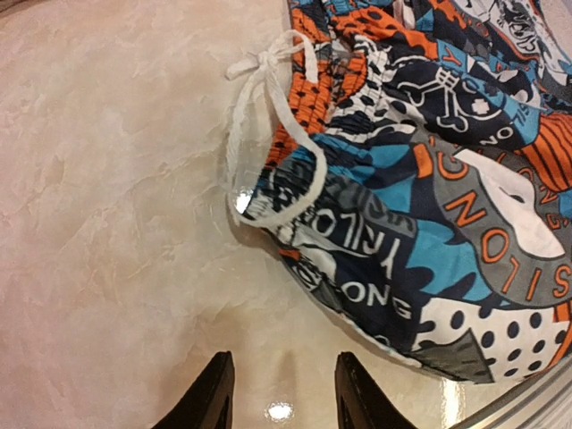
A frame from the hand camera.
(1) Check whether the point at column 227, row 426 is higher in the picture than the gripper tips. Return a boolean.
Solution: False
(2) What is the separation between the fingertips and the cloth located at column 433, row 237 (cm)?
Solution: Approx. 8.9 centimetres
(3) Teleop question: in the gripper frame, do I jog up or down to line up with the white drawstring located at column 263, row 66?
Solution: Up
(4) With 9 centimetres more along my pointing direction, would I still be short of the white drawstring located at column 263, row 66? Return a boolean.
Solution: True
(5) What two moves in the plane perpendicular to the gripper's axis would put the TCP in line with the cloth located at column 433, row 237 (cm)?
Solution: 7.0 centimetres to the right and 2.0 centimetres up
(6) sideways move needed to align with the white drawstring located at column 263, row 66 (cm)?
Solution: 1.5 centimetres to the left
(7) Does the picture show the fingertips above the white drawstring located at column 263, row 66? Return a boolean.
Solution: False
